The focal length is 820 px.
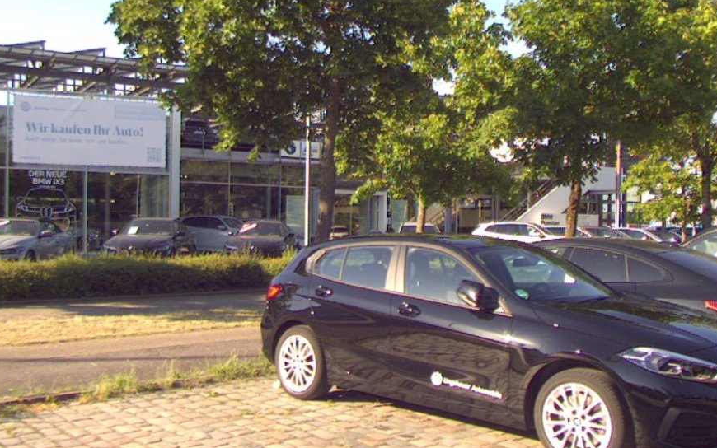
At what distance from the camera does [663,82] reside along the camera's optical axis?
53.2 feet

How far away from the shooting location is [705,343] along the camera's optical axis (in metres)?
5.12

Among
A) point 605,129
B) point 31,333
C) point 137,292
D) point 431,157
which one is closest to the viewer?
point 31,333

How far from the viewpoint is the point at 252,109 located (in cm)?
1476

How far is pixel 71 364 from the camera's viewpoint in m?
7.81

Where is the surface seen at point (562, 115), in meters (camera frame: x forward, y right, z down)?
(16.72, 4.03, -2.08)

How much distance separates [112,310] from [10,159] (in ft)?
62.1

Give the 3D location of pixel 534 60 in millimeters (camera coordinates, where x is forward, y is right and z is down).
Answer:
(17652, 3686, -3328)

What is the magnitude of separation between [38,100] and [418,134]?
16.0 m

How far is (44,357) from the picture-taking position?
8143 millimetres

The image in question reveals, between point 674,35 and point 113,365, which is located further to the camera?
point 674,35

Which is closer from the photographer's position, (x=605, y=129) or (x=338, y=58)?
(x=338, y=58)

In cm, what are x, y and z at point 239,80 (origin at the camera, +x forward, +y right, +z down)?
(1464, -217, -249)

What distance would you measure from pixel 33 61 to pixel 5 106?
829 cm

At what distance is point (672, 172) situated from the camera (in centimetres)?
3242

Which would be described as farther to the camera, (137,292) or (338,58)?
(137,292)

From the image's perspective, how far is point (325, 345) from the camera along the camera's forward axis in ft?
22.9

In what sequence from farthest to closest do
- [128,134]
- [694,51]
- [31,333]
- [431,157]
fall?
[128,134] → [431,157] → [694,51] → [31,333]

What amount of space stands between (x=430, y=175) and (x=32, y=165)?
50.8 ft

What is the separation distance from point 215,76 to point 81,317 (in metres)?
4.35

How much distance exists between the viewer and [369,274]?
7.45m

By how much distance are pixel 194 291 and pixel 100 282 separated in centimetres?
180

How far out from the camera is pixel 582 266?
6.95 meters
